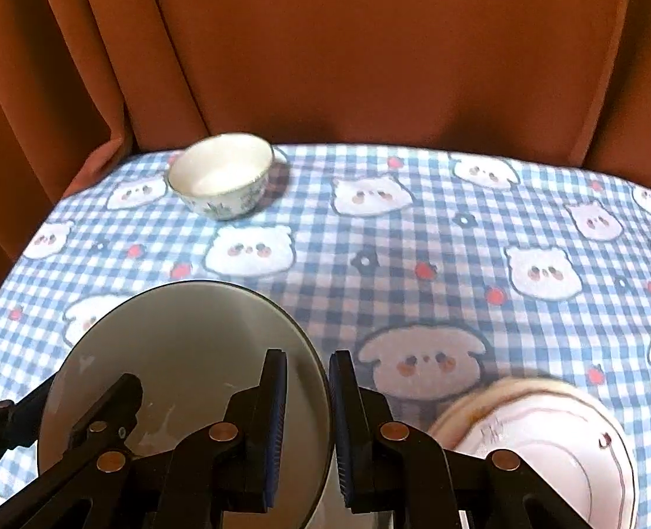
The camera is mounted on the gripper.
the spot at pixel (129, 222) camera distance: 43.5 centimeters
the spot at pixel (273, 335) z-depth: 12.0 centimeters
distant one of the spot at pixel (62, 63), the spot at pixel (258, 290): the spot at pixel (62, 63)
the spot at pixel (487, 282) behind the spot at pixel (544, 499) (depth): 30.2 centimeters
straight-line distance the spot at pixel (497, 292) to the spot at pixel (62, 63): 71.9 centimeters
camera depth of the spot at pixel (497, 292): 34.6 centimeters
